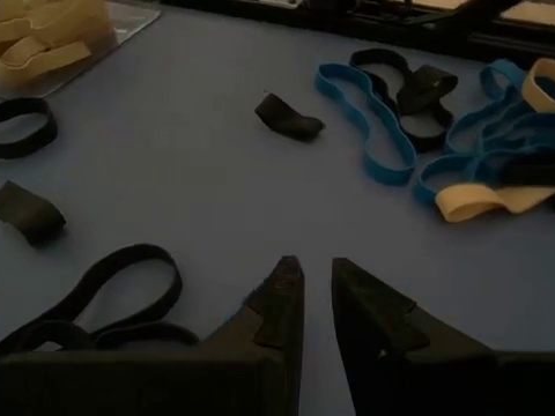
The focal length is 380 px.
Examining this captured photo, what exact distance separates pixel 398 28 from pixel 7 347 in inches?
16.96

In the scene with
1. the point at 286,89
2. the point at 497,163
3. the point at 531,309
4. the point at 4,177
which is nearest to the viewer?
the point at 531,309

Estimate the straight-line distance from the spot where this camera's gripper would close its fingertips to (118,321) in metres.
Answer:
0.141

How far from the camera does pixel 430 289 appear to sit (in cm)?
22.5

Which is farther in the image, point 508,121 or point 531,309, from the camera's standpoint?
point 508,121

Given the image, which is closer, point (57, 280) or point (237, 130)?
point (57, 280)

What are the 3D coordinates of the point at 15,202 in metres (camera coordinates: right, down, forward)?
(-0.172, -0.003, 0.247)

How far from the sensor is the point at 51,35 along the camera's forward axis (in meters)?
0.364

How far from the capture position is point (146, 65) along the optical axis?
39.6 centimetres

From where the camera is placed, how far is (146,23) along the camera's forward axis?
451mm

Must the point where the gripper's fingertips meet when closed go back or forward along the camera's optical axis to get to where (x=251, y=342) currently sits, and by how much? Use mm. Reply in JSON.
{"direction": "back", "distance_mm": 49}

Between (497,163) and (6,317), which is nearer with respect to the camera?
(6,317)

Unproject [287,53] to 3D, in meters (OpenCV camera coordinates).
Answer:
(0.011, -0.167, 0.406)

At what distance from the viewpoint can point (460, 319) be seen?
0.213 m

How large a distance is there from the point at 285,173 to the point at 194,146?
8.1cm

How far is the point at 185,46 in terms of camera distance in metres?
0.420

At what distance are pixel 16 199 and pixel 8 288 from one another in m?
0.058

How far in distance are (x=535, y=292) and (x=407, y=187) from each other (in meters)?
0.106

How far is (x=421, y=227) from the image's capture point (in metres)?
0.256

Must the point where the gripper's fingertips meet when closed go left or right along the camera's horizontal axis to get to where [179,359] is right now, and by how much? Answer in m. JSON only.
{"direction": "left", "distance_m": 0.021}

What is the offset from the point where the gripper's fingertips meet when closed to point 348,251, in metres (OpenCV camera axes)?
(0.034, 0.008, 0.135)

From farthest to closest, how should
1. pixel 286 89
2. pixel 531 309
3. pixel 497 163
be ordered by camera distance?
1. pixel 286 89
2. pixel 497 163
3. pixel 531 309

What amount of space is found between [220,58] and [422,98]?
0.213 metres

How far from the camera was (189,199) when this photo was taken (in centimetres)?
27.4

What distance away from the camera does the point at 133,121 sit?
33.4 centimetres

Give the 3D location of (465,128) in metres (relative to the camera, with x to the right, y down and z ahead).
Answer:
(0.159, -0.067, 0.313)

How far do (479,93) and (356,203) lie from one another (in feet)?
0.630
